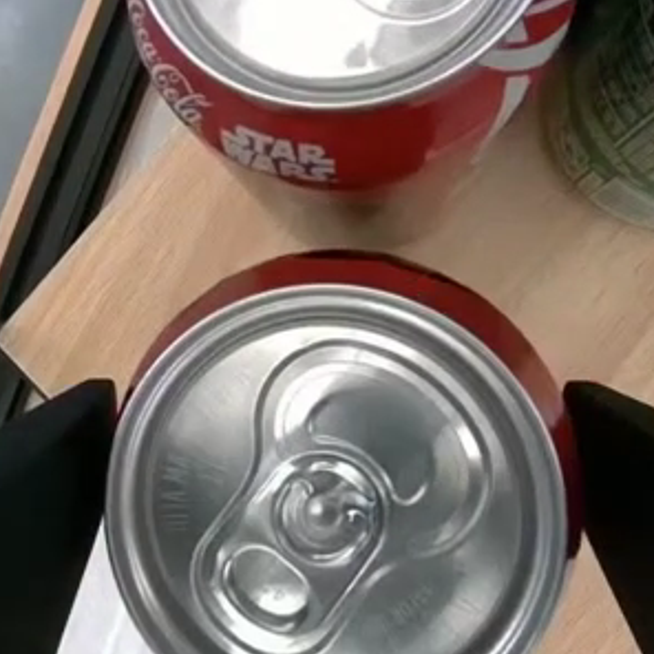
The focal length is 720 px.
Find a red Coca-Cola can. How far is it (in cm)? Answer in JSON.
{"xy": [352, 12], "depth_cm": 8.4}
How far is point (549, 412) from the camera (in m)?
0.082
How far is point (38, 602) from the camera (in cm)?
8.2
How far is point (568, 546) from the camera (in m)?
0.081
